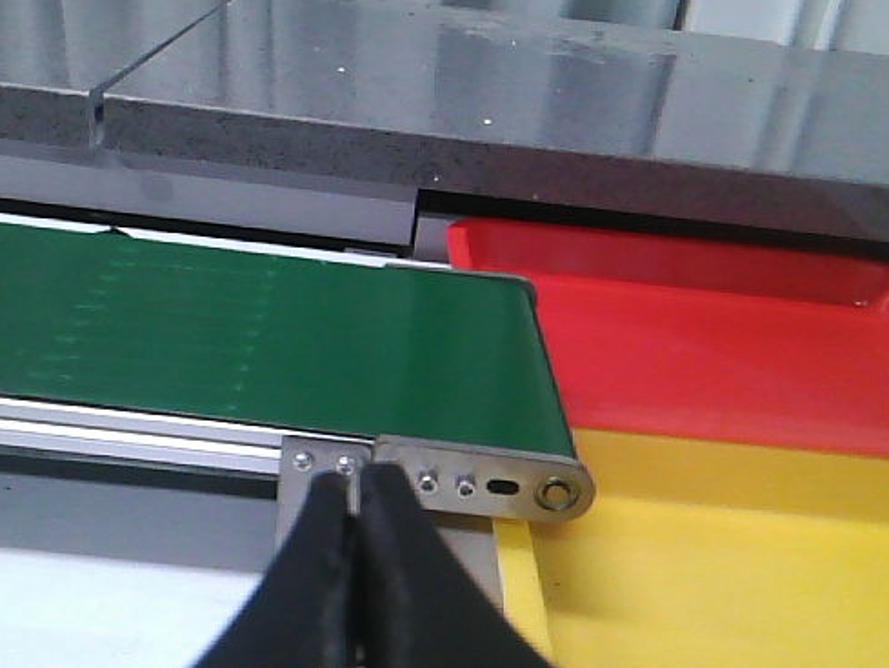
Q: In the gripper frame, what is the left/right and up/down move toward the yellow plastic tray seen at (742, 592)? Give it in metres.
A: right by 0.154 metres, down by 0.170 metres
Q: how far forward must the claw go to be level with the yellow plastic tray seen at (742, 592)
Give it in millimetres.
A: 204 millimetres
